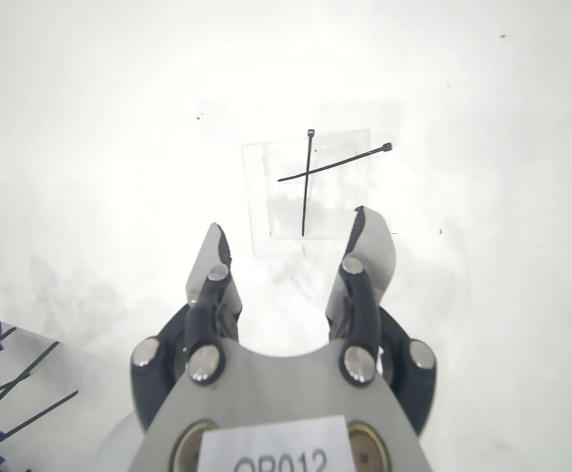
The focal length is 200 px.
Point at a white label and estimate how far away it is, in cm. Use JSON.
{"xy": [316, 444], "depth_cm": 4.7}
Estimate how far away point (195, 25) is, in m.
0.166
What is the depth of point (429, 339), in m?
0.194
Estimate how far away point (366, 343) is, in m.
0.062
